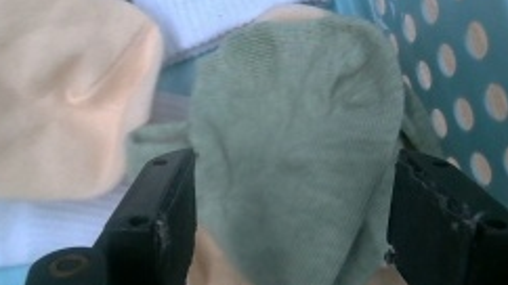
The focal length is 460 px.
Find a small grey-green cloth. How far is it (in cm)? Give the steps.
Location: (290, 128)
Opposite edges: (217, 241), (393, 55)
Apparent size = √((393 - 217)² + (241 - 55)²) = 256 px
Physical size ≈ 7.0 cm
Distance from the camera = focal length · physical size / apparent size = 460 · 7.0 / 256 = 12.6 cm
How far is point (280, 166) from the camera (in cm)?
12.8
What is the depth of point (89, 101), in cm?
16.2
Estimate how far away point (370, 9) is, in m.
0.161
